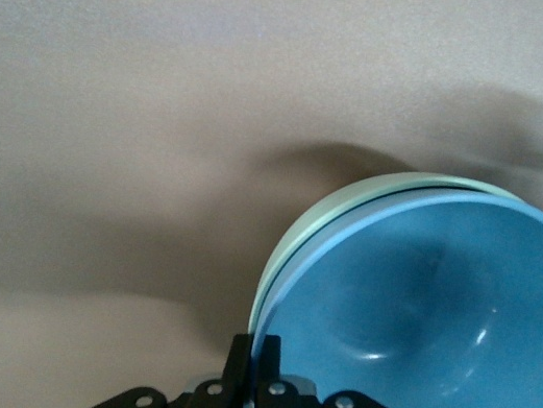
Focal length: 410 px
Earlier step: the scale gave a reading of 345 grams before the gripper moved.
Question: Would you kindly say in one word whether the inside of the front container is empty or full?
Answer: Empty

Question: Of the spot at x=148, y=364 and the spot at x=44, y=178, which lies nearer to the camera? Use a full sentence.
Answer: Between the spot at x=148, y=364 and the spot at x=44, y=178, the one more in the foreground is the spot at x=44, y=178.

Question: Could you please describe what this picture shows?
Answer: A black gripper is at the rim of a blue bowl nested with a pale green one, against a plain greyish-beige surface.

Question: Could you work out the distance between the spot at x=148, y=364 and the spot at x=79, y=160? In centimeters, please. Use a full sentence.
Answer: The straight-line distance between the spot at x=148, y=364 and the spot at x=79, y=160 is 11.6 centimetres.

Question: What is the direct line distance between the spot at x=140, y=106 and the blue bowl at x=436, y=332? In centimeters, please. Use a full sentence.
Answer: The actual distance between the spot at x=140, y=106 and the blue bowl at x=436, y=332 is close to 17.4 centimetres.

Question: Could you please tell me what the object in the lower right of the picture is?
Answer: Nested bowls

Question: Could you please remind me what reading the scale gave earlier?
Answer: 345 grams

